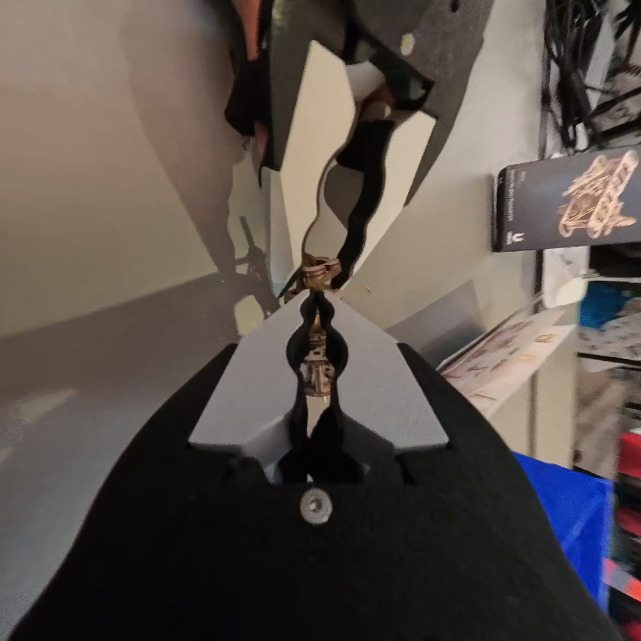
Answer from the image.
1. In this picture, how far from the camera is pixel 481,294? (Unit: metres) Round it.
around 0.33 metres
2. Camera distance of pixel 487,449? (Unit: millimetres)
around 63 millimetres
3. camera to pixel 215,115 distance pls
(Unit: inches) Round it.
around 6 inches
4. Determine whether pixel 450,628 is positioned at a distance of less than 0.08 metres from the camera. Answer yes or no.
yes
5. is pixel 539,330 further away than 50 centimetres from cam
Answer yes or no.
no
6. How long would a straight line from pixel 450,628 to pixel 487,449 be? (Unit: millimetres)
around 35 millimetres
